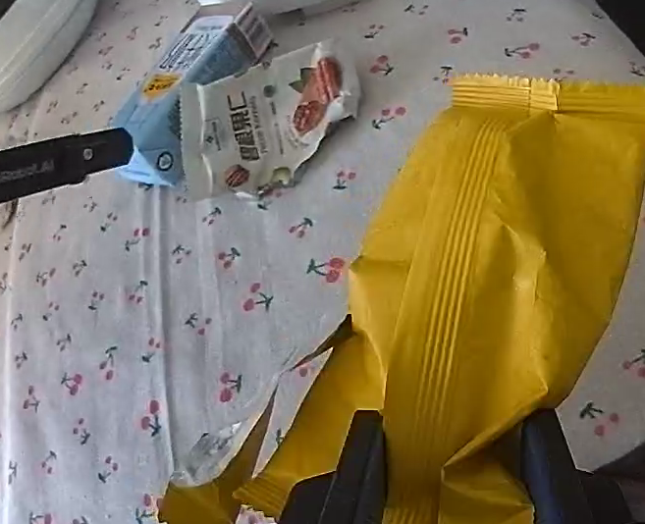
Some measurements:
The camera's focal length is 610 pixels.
Input: What's the camera's distance to the spot at (198, 29)?
Output: Approximately 35.3 cm.
Input: Of the spot at (362, 440) and the spot at (397, 276), which sits deeper in the scene?
Output: It's the spot at (397, 276).
Input: Estimate the camera's range to the spot at (76, 425).
Output: Roughly 28.3 cm from the viewpoint.
